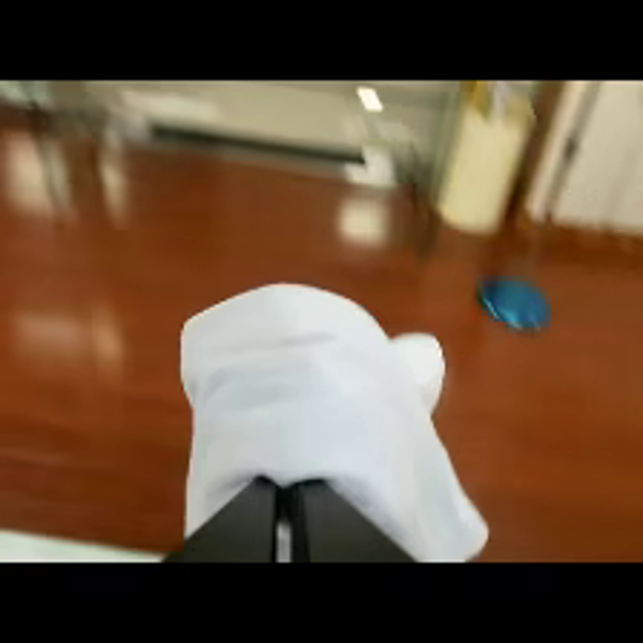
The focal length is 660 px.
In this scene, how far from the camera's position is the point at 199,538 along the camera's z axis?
139mm
